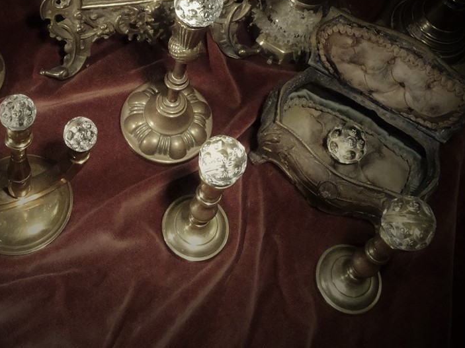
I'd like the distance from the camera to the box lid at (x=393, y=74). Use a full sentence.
From where the picture was taken, the box lid at (x=393, y=74) is about 0.939 m away.
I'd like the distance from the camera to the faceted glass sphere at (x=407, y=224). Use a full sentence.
From where the picture was taken, the faceted glass sphere at (x=407, y=224) is about 0.818 m away.
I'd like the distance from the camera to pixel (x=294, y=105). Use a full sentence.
From where the picture was taken, pixel (x=294, y=105) is about 0.991 m away.
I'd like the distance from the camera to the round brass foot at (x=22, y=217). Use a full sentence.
From where the picture was taken, the round brass foot at (x=22, y=217) is about 0.910 m away.
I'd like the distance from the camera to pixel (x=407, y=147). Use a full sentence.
From where the picture was taken, pixel (x=407, y=147) is about 0.970 m away.
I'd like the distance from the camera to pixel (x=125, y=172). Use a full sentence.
From where the picture was taken, pixel (x=125, y=172) is about 0.958 m away.
